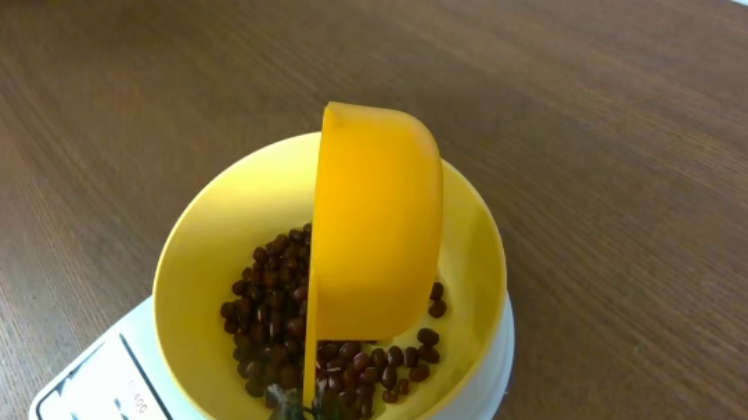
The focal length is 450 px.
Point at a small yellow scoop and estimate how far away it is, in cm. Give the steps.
Position in the image: (378, 182)
Endpoints: (312, 253), (436, 261)
Span in pixels = √((436 − 312)² + (261 − 253)²) = 124 px
True span ≈ 2.8 cm
Depth = focal length × true span / span in pixels = 450 × 2.8 / 124 = 10.2 cm
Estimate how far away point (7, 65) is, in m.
0.42
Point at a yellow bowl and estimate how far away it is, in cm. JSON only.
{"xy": [252, 205], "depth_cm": 19.3}
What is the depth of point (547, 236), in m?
0.24
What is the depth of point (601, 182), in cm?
24.6
